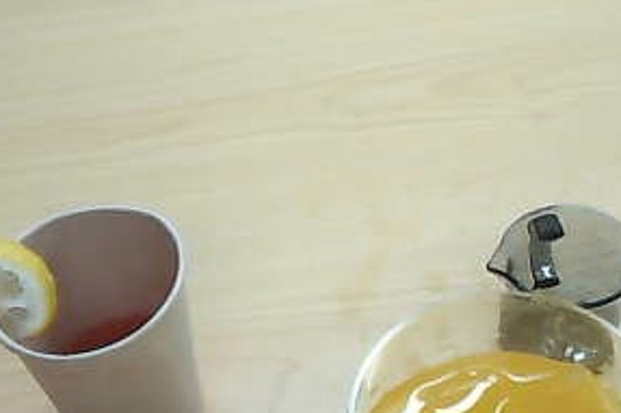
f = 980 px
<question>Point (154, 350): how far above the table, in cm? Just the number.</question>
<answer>7.8</answer>
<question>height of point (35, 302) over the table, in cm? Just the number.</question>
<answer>8.8</answer>
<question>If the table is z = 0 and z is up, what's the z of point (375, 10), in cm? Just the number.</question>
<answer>0.0</answer>
